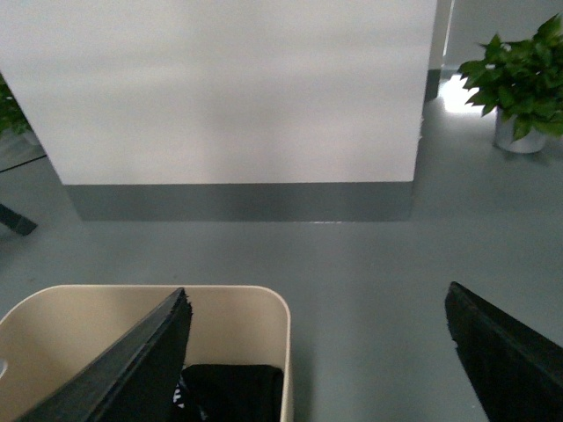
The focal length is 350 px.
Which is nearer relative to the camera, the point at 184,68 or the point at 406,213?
the point at 184,68

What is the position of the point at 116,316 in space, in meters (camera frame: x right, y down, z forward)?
(-0.236, 0.145, 0.497)

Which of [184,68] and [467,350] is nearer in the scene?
[467,350]

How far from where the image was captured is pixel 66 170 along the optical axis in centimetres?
88.5

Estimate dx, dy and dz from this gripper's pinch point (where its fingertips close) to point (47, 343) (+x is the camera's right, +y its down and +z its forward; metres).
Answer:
(-0.335, 0.156, 0.383)

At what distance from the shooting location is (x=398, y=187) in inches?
32.46

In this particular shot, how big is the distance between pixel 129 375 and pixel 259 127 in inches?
28.48

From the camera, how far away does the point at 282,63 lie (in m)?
0.670

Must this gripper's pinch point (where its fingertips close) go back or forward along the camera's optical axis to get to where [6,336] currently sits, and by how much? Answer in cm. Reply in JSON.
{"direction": "forward", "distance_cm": 33.2}

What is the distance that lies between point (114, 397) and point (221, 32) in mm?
698

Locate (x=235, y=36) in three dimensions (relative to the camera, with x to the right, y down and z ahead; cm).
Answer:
(-8.7, -33.4, 64.9)

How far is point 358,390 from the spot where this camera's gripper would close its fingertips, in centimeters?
55.1

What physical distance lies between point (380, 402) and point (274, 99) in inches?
23.00

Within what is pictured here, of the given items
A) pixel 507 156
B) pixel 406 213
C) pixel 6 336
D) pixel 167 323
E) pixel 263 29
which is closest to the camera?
pixel 167 323

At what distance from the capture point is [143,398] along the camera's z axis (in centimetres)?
7.2

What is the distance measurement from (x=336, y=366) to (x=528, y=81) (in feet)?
3.099

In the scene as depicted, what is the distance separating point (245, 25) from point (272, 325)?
1.722 feet

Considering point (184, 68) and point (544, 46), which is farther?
point (544, 46)

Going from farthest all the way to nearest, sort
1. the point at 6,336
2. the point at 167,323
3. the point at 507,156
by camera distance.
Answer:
the point at 507,156 > the point at 6,336 > the point at 167,323

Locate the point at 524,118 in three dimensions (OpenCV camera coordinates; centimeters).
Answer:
(68.7, -27.5, 98.1)

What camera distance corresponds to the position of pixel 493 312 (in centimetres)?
8.0

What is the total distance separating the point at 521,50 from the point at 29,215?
5.108 feet

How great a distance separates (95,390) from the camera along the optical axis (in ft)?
0.206

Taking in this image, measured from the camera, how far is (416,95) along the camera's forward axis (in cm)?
69.0

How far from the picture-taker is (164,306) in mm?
85

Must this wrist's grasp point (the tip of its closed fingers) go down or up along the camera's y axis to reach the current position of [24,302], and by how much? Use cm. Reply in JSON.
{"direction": "down", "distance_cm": 9.2}

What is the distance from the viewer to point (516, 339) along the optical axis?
0.239 ft
